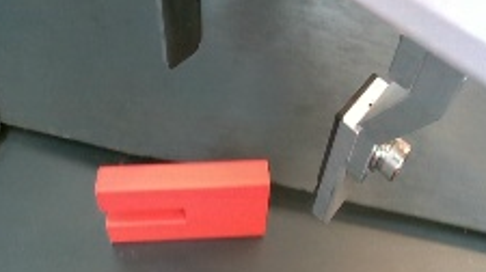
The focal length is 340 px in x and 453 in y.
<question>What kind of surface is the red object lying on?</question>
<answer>A plain dark grey surface</answer>
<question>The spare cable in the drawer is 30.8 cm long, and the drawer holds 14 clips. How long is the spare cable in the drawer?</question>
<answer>30.8 cm</answer>
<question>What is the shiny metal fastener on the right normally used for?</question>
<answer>It is used to hold parts together.</answer>
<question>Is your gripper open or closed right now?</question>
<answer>Open</answer>
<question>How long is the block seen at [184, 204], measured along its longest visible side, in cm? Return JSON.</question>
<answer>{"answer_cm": 9.9}</answer>
